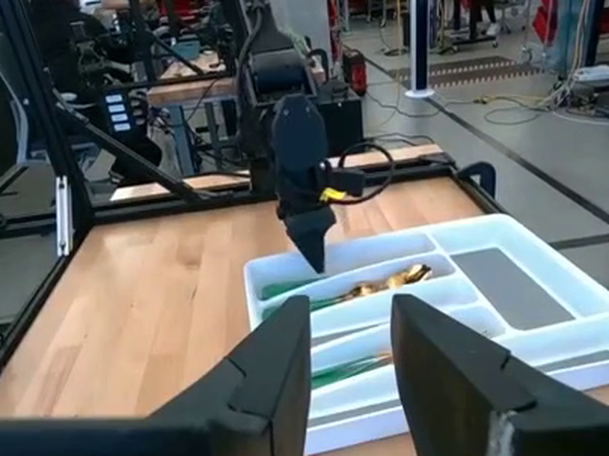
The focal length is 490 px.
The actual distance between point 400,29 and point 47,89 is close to 215.4 inches.
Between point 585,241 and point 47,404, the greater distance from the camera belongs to point 585,241.
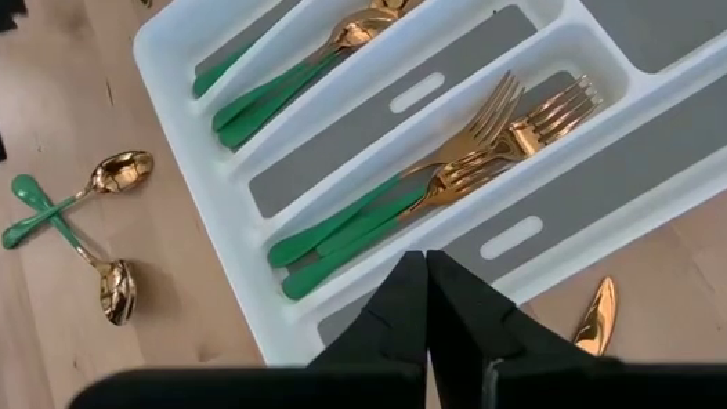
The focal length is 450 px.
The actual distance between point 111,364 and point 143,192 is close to 5.5 inches.
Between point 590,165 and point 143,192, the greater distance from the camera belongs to point 143,192.
